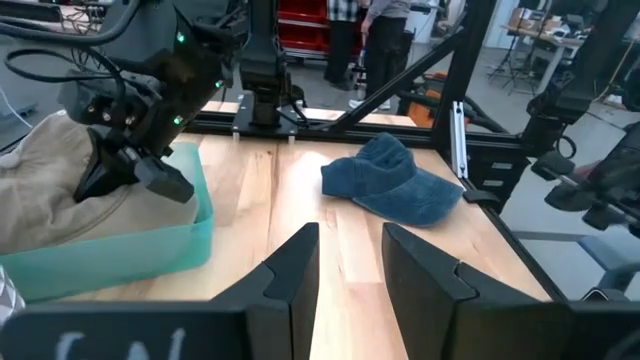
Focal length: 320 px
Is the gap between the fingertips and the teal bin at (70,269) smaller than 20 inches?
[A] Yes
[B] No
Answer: A
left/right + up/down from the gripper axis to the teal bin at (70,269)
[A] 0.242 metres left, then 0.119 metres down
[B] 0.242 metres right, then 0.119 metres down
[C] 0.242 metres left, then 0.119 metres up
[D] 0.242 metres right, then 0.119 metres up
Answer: A
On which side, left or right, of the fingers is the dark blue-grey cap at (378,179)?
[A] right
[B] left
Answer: A
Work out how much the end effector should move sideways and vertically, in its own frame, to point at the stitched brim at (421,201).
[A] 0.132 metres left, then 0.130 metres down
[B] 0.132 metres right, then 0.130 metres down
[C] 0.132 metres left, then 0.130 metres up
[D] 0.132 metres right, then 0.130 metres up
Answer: B
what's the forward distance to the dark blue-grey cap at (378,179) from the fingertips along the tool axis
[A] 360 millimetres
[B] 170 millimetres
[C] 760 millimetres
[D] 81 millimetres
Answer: A
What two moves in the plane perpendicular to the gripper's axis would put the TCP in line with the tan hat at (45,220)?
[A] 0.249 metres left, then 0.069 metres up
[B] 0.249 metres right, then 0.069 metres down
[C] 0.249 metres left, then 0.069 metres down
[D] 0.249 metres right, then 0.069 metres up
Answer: C
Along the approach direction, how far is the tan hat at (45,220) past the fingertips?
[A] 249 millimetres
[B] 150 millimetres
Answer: B
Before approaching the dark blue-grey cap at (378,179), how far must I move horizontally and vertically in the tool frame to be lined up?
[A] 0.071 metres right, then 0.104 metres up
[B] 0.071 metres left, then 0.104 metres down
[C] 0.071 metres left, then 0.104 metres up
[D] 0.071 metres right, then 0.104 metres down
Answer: D
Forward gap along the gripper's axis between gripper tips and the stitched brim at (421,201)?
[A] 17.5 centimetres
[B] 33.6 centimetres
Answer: B
